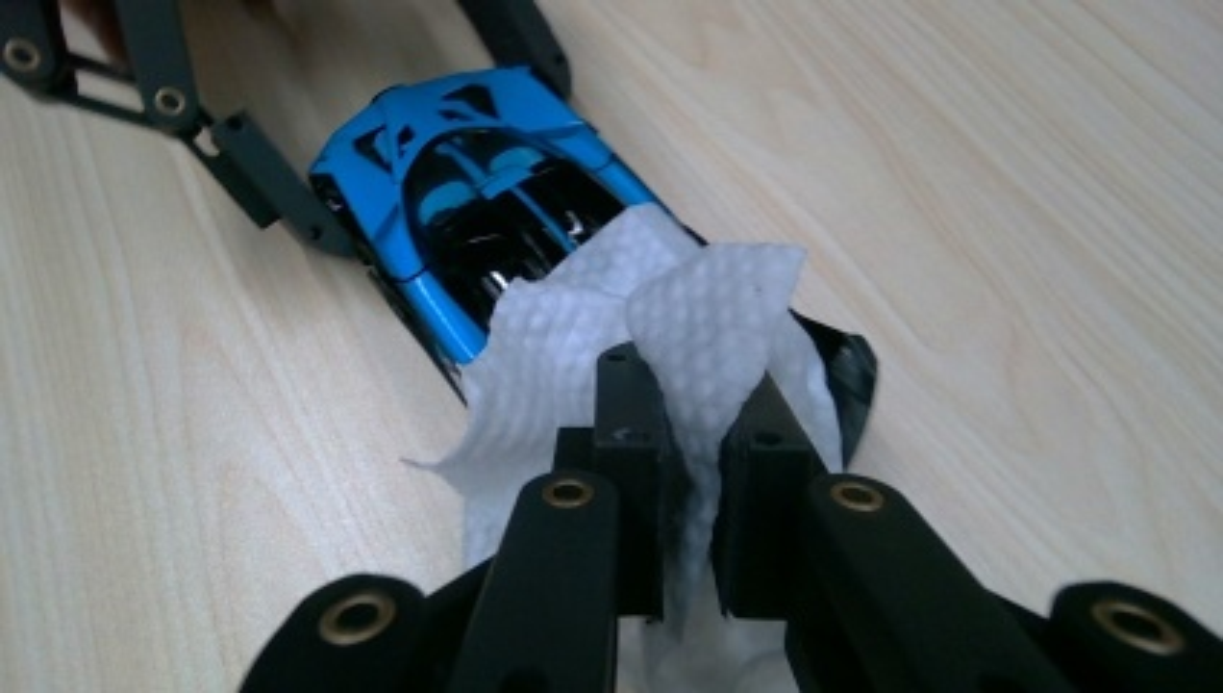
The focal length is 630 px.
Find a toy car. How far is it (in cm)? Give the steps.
Pixel: (468, 180)
Endpoints: (372, 273), (564, 107)
Apparent span = sqrt((564 - 372)^2 + (273 - 107)^2) = 254 px
Real span: about 6.3 cm
Distance from the camera = focal length * real span / apparent span = 630 * 6.3 / 254 = 15.6 cm
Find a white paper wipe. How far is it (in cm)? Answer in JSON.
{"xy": [711, 353], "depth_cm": 8.4}
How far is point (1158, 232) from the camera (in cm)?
17.6
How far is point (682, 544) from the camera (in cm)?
8.5
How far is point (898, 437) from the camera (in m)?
0.15
